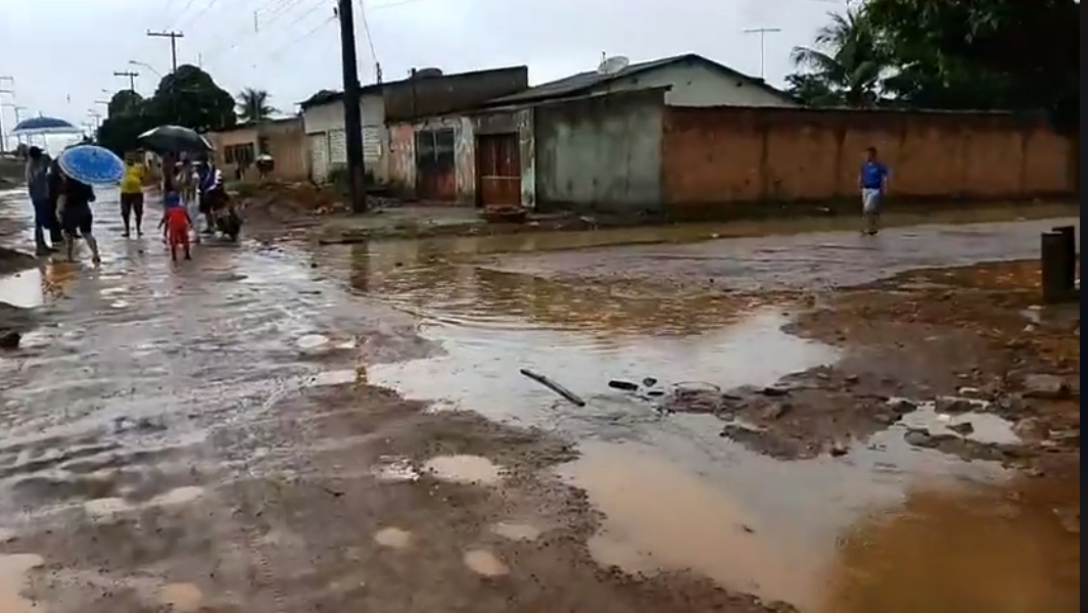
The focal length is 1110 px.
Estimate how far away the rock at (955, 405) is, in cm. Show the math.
Edges: (934, 404), (982, 404)
Actual size ≈ 30.0 cm
Apparent size = 982 − 934 = 48 px
Distance = focal length × actual size / apparent size = 1110 × 30.0 / 48 = 693.8 cm
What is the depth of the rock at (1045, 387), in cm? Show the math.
Edges: (1021, 385), (1068, 385)
Actual size ≈ 30.3 cm
Apparent size = 1068 − 1021 = 47 px
Distance = focal length × actual size / apparent size = 1110 × 30.3 / 47 = 715.6 cm
